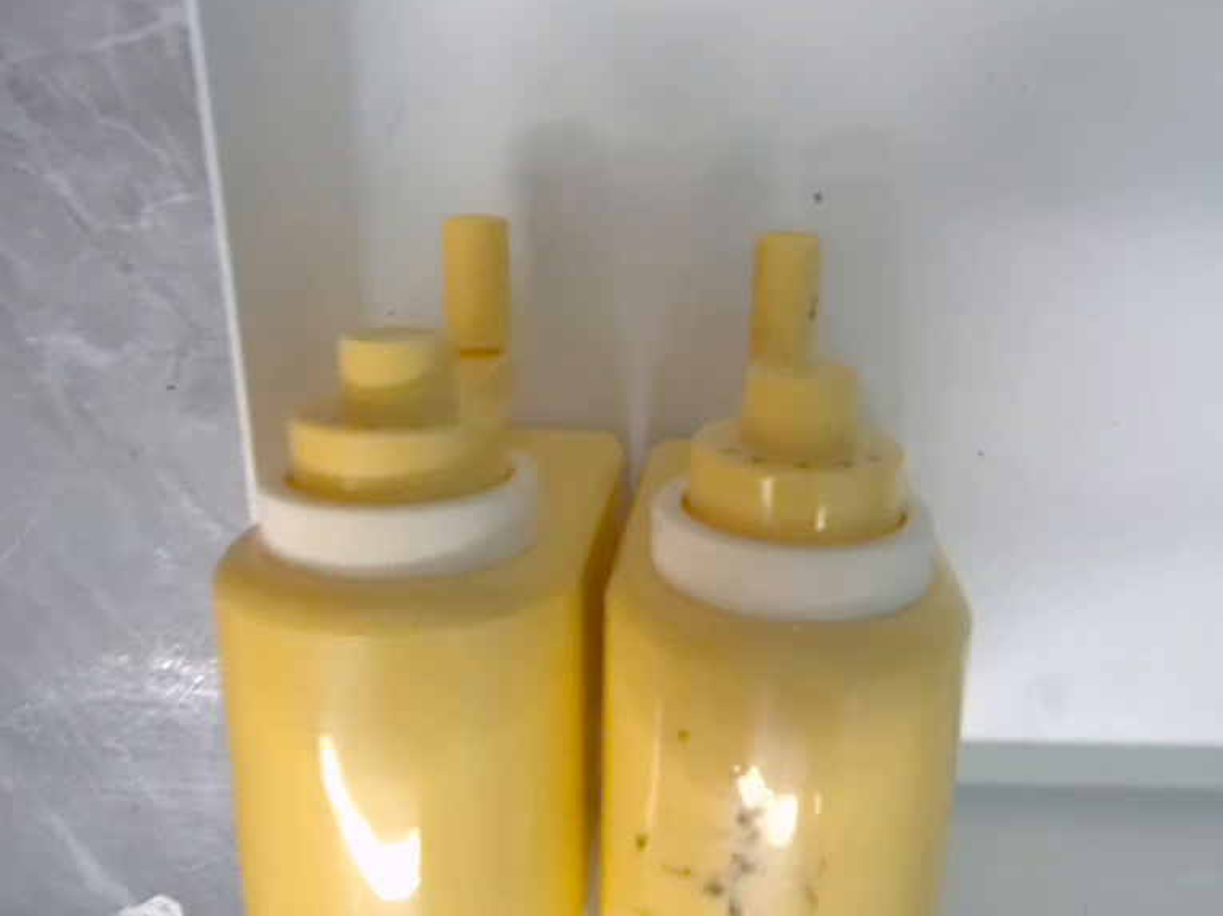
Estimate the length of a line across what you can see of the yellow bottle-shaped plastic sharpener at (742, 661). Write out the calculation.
True span ≈ 4.2 cm
Edges: (607, 649), (963, 683)
Span in pixels = sqrt((963 - 607)^2 + (683 - 649)^2) = 358 px
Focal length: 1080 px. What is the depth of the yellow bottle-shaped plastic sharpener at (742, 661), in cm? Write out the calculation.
Depth = focal length * true span / span in pixels = 1080 * 4.2 / 358 = 12.7 cm
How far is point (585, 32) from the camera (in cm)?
17.9
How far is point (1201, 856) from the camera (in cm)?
20.5
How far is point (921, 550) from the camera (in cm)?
12.9
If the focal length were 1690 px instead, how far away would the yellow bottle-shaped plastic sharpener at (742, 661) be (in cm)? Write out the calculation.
Depth = focal length * true span / span in pixels = 1690 * 4.2 / 358 = 19.8 cm
